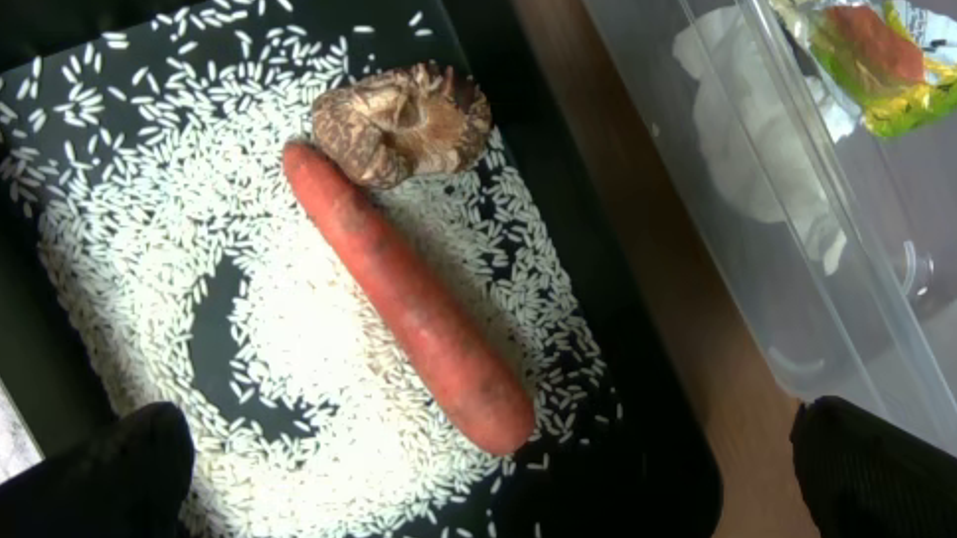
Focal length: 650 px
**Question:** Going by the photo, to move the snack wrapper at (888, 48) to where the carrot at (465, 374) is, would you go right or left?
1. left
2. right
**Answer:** 1

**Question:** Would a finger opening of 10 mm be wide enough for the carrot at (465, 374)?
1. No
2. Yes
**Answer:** 1

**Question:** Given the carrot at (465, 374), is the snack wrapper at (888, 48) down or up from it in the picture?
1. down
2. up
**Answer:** 2

